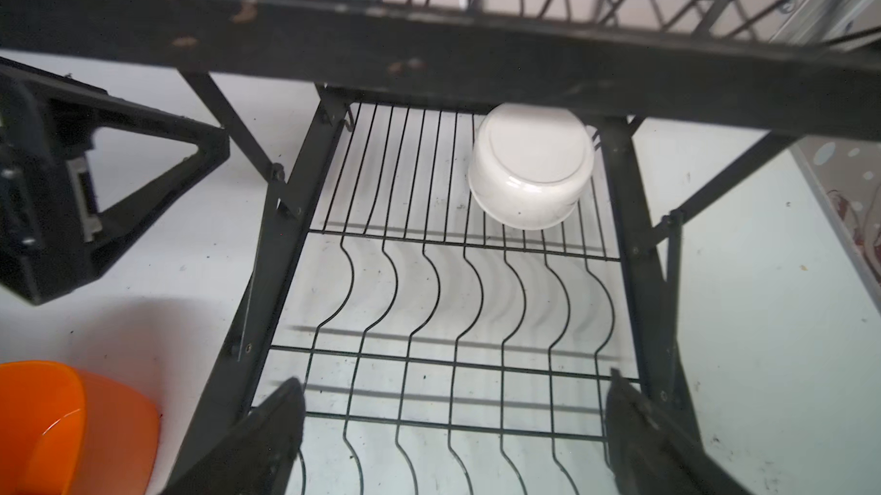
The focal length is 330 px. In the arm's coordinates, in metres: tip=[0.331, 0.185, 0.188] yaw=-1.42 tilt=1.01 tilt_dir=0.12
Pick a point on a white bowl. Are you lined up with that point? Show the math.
White bowl: at (531, 169)
Where the gripper would land if lowered vertically: (444, 408)
Gap right in the image: about 0.068 m
Gap up in the image: about 0.153 m
Image right, in the arm's axes = (cos(yaw), sin(yaw)) = (cos(-1.42), sin(-1.42)) = (0.150, -0.989)
Image up, in the arm's axes = (-sin(yaw), cos(yaw)) = (0.989, 0.150)
Move = gap right * image right + gap up * image up = 0.068 * (0.150, -0.989) + 0.153 * (0.989, 0.150) = (0.162, -0.044) m
Goal = tip + move = (0.331, 0.185) + (0.162, -0.044) = (0.493, 0.141) m
Distance to move = sqrt(0.162^2 + (-0.044)^2) = 0.168 m
Lined up (within 0.02 m)? 0.168 >= 0.02, so no
